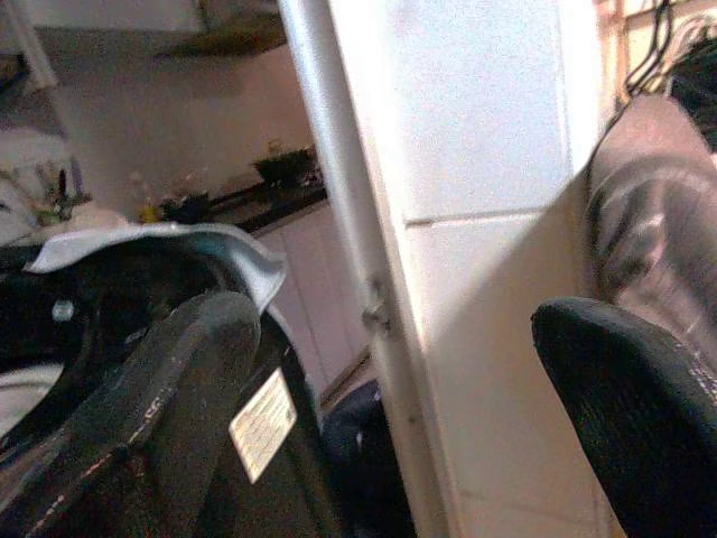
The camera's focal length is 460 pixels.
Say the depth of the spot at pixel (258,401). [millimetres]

The camera is separated from the spot at pixel (258,401) by 304 mm.

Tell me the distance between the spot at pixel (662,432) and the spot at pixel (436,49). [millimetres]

The 3D distance between the spot at pixel (662,432) and the spot at pixel (436,49) comes to 288 mm.

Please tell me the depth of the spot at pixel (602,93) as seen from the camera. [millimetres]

The distance between the lens and the spot at pixel (602,93) is 316 mm.

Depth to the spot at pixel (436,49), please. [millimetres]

By my estimate, the spot at pixel (436,49) is 299 mm from the camera.

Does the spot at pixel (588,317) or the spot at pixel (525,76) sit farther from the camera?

Given the spot at pixel (588,317) and the spot at pixel (525,76), the farther one from the lens is the spot at pixel (525,76).

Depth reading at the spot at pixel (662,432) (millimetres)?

The range from the camera to the spot at pixel (662,432) is 64 mm.

